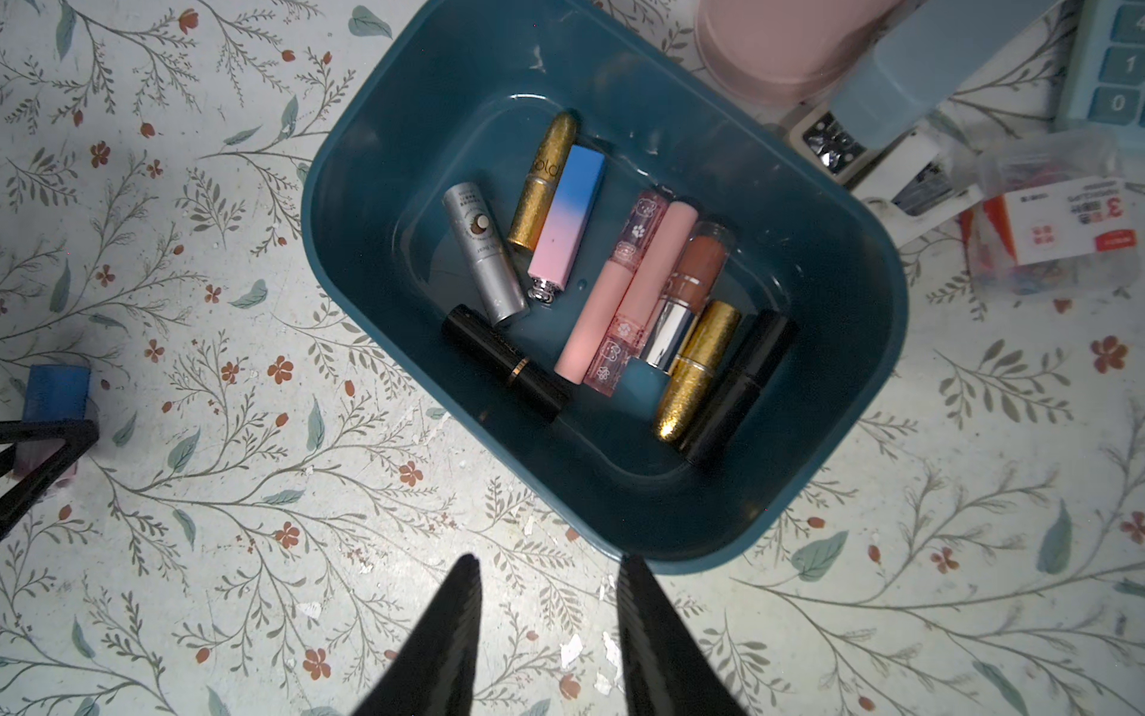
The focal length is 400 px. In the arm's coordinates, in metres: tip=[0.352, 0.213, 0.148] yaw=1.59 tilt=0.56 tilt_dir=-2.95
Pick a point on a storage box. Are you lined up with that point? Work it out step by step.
Storage box: at (346, 247)
Where the gripper would land: (582, 478)
Offset right in the picture ≈ -0.123 m
Offset up in the picture ≈ 0.111 m
Picture right, in the arm's axes = (cos(yaw), sin(yaw)) = (cos(1.59), sin(1.59)) = (-0.019, 1.000)
Picture up, in the arm's axes = (-sin(yaw), cos(yaw)) = (-1.000, -0.019)
Move = offset right × picture right + offset up × picture up = -0.123 × (-0.019, 1.000) + 0.111 × (-1.000, -0.019) = (-0.109, -0.125) m
Goal = tip + move = (0.352, 0.213) + (-0.109, -0.125) = (0.243, 0.088) m
Length of the move = √((-0.109)² + (-0.125)²) = 0.166 m
Lined up (within 0.02 m)? 0.166 ≥ 0.02, so no
